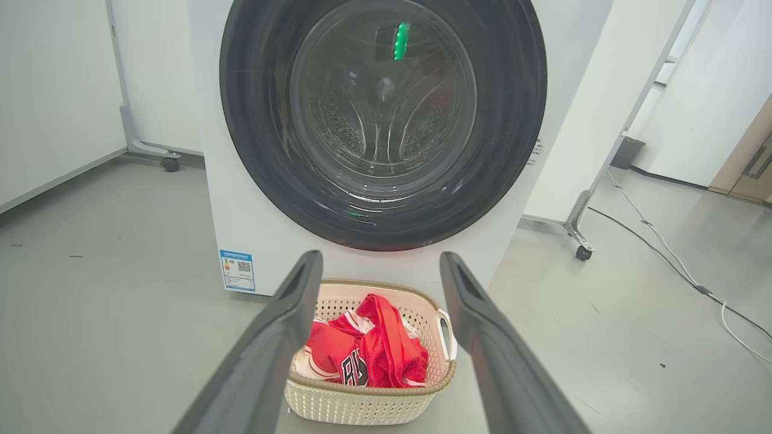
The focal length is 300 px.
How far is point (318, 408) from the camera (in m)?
0.429
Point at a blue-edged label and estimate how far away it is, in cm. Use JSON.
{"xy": [237, 261], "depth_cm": 63.6}
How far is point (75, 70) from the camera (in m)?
0.801
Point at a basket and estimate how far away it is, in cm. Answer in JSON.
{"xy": [333, 402], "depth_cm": 41.3}
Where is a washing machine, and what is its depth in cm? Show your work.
Position in the image: (382, 103)
Opposite edges: (204, 149), (549, 149)
Span in pixels = 549 − 204 = 345 px
True span ≈ 61.0 cm
Depth = focal length × true span / span in pixels = 300 × 61.0 / 345 = 53.0 cm
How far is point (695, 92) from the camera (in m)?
2.424
